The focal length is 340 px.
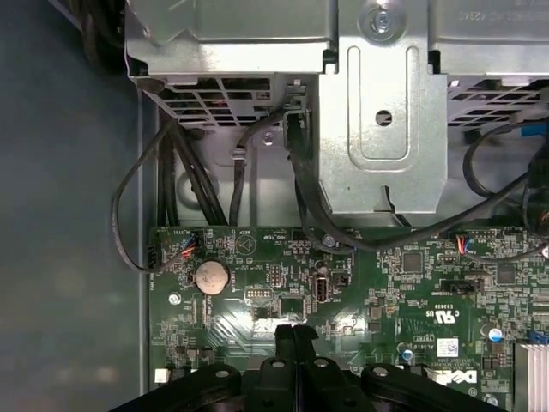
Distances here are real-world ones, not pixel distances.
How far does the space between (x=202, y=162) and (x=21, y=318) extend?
0.456ft

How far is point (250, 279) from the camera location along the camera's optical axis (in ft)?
0.69

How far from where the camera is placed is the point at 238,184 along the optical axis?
0.22m

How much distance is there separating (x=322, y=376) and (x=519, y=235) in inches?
6.94

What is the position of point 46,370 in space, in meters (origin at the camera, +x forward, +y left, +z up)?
(0.120, 0.080, -0.057)

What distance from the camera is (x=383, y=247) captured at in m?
0.20

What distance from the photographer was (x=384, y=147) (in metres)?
0.13

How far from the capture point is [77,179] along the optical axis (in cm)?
14.0

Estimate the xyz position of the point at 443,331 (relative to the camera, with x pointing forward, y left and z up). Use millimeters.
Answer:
(208, -106, -75)

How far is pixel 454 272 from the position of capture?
0.683 ft

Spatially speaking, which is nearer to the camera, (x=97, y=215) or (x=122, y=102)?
(x=97, y=215)

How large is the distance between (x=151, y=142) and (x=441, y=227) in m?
0.17

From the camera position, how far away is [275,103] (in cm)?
16.6

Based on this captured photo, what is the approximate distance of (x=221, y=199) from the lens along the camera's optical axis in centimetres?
22.4

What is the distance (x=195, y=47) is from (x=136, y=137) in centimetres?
8.6

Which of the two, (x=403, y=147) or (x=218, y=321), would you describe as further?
(x=218, y=321)

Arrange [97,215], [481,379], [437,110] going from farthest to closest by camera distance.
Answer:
[481,379] > [97,215] > [437,110]

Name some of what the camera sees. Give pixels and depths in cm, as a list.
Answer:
- metal drive cage (382, 112): 12.8 cm
